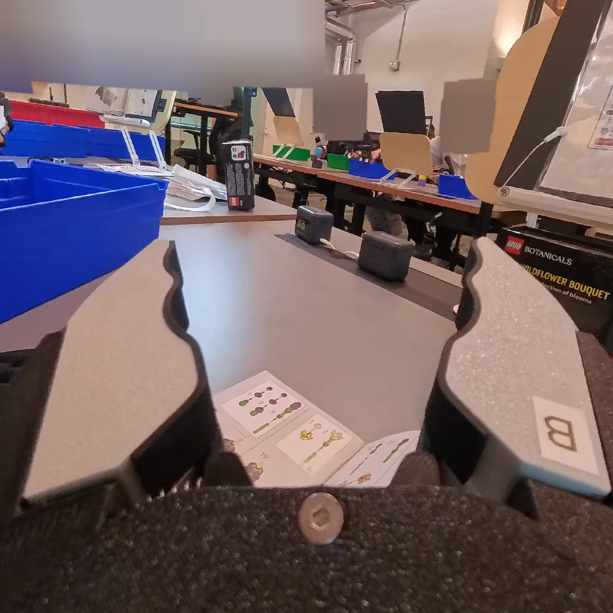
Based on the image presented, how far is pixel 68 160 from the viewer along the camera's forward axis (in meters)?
1.251

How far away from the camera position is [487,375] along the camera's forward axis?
7.5 centimetres

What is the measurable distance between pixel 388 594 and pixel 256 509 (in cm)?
1.9

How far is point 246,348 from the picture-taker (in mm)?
354

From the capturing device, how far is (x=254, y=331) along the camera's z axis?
38.5 cm

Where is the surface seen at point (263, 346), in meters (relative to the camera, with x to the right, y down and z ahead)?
(-0.038, 0.034, 0.360)

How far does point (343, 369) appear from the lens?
1.120 feet

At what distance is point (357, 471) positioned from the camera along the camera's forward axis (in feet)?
0.790

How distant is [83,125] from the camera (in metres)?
1.607

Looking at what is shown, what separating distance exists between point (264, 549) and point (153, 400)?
0.034 metres

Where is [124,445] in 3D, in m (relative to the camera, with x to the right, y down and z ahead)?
(-0.029, 0.022, 0.068)

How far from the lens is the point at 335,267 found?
598 millimetres

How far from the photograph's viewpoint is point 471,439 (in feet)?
0.223

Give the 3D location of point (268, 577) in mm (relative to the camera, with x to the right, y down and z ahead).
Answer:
(-4, 31, 50)

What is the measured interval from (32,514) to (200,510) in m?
0.025
